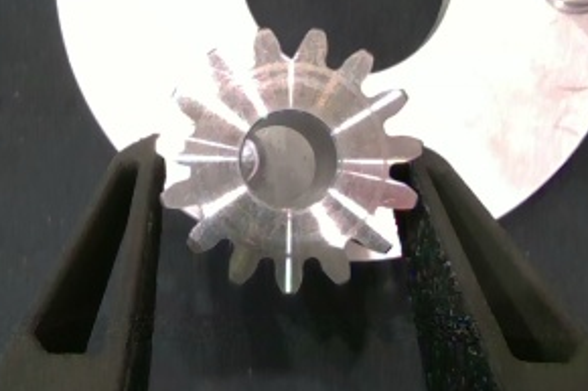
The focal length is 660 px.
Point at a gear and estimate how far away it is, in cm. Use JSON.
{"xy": [290, 152], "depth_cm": 10.5}
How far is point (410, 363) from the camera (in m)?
0.164
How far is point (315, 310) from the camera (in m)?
0.163
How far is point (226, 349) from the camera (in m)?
0.163
